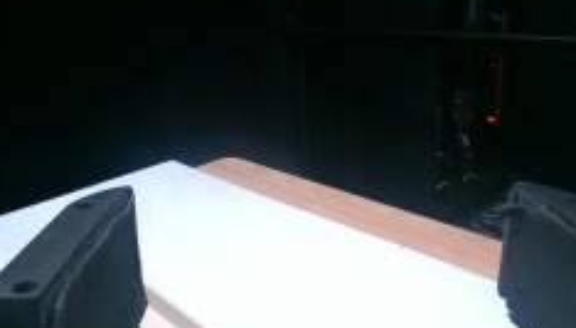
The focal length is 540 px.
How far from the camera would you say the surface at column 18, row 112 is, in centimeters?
The camera is 120.9 centimeters from the surface at column 18, row 112.
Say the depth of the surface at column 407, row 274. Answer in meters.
The camera is 0.446 meters from the surface at column 407, row 274.
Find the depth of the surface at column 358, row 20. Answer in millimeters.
That's 1650 millimeters.
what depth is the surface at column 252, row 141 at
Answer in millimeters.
About 1722 millimeters.
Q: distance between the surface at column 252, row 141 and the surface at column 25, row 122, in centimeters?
70.0 centimeters or so.
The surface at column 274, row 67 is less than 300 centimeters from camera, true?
Yep
